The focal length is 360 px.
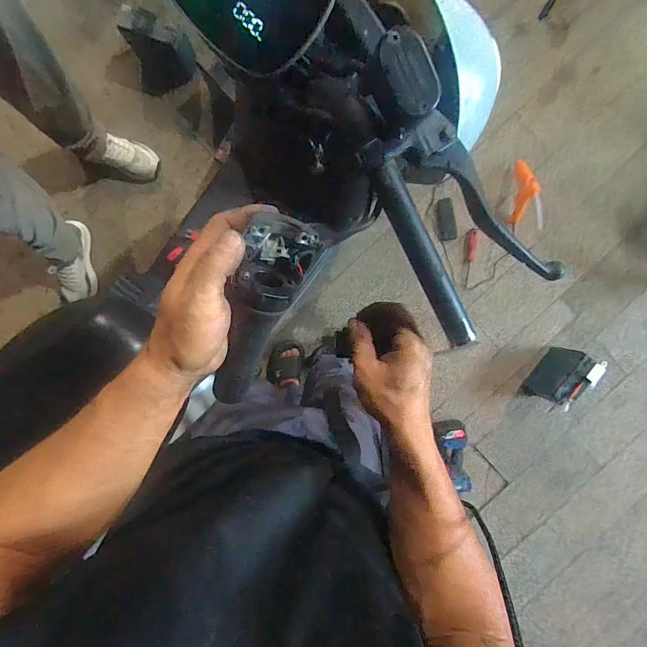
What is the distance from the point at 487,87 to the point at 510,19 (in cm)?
82.5

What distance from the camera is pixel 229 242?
0.767 feet

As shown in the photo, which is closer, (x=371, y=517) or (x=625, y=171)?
(x=371, y=517)

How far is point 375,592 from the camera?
0.254m

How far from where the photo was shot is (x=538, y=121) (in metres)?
1.162

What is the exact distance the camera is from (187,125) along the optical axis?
122.1 cm

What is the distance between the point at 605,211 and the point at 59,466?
4.904 feet

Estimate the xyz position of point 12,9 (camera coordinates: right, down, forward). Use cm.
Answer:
(-58.1, -58.7, 67.2)

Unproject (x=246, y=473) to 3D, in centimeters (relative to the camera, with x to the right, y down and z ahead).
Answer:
(-7.9, 15.4, 37.0)

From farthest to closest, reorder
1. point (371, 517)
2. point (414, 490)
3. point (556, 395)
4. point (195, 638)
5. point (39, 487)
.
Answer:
point (556, 395) → point (371, 517) → point (414, 490) → point (39, 487) → point (195, 638)

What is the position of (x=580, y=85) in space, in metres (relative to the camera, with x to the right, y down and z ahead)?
(0.813, -0.753, 1.140)

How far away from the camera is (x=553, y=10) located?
3.658 feet

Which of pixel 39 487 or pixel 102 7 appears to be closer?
pixel 39 487

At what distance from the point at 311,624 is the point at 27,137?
5.401 feet

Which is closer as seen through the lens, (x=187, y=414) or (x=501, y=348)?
(x=187, y=414)

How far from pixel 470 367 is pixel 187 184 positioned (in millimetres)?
1140

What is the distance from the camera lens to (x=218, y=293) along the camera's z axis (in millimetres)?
232

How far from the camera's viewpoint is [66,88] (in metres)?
0.887

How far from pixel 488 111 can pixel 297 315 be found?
0.799 meters

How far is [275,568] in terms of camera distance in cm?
25.1

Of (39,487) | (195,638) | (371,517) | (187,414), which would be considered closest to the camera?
(195,638)

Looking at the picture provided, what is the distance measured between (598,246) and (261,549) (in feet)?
4.458

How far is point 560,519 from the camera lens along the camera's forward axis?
1268 mm
